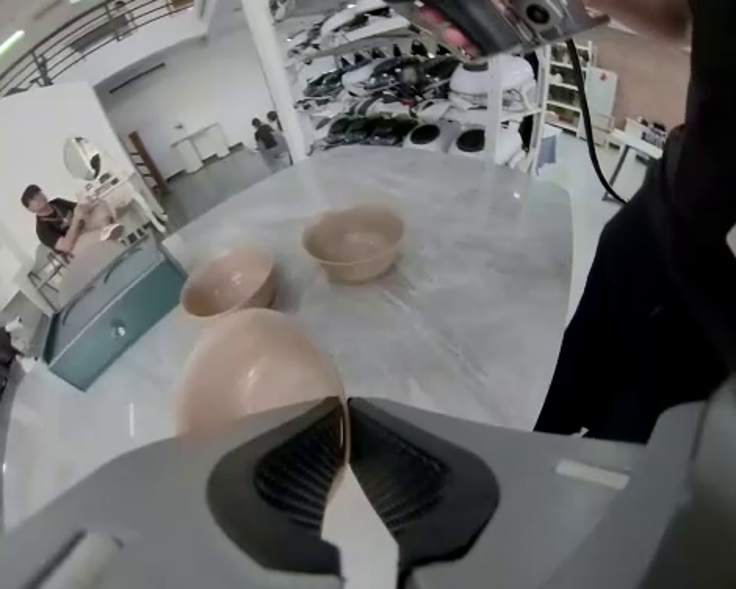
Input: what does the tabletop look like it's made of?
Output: grey marble or similar stone
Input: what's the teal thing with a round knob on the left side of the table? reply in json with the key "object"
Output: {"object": "drawer box"}
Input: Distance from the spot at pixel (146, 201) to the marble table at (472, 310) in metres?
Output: Best guess: 3.63 metres.
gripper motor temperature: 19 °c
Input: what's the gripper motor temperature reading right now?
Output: 19 °c
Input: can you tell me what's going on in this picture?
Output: a gripper is holding the rim of a pinkish-beige bowl over a grey marble-look table with two similar bowls and a teal drawer box, while people and cluttered shelves are visible around the room.
